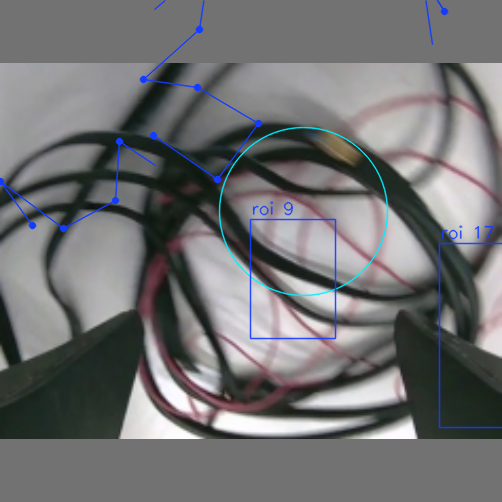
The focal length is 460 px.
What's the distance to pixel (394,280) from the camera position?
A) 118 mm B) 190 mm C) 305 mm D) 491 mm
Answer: B
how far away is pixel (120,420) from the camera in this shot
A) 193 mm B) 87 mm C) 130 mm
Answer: C
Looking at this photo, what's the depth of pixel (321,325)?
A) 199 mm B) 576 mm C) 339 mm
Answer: A
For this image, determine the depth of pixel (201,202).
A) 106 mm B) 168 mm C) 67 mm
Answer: B
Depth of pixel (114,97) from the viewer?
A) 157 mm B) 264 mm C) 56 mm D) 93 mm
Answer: A
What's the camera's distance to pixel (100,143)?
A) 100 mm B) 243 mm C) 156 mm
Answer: C
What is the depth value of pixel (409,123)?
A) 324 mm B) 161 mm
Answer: B
